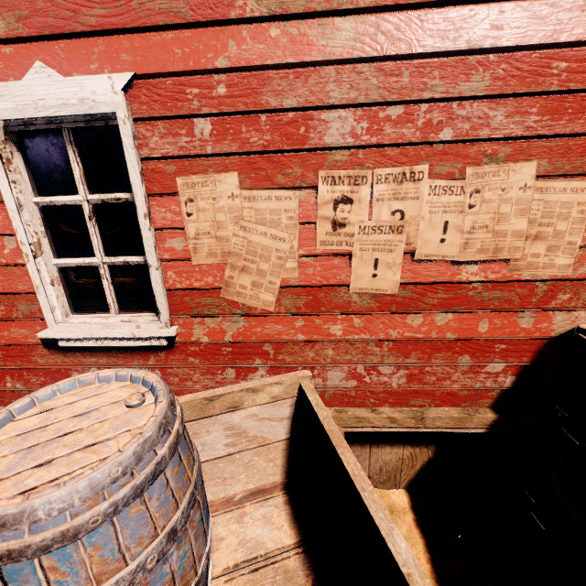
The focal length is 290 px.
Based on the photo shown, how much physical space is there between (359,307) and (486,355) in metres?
1.01

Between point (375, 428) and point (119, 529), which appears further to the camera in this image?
point (375, 428)

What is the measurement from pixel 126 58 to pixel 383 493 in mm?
3802

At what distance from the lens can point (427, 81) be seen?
1609mm

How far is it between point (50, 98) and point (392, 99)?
6.49ft

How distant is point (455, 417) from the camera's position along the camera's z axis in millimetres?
2201

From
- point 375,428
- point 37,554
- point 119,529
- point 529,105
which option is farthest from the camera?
point 375,428

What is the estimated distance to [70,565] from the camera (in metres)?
0.75

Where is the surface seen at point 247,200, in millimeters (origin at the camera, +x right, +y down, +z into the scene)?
(-287, -589, 1855)

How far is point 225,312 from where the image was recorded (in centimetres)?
213

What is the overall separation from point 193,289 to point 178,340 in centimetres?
43

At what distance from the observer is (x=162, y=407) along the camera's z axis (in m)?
0.99

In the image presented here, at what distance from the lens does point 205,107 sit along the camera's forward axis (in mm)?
1706

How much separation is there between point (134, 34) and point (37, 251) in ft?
5.00

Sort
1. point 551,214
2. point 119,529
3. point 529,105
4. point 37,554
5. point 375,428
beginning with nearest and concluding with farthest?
point 37,554
point 119,529
point 529,105
point 551,214
point 375,428

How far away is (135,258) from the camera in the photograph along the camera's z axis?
6.86 ft

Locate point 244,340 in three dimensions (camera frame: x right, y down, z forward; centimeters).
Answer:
(-36, 35, 219)

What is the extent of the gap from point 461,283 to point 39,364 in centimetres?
327

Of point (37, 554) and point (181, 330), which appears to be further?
point (181, 330)

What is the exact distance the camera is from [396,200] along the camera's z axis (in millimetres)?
1799

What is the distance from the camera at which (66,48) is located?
166cm

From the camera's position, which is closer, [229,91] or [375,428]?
[229,91]

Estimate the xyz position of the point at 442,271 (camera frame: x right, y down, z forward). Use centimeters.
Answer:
(99, -14, 195)
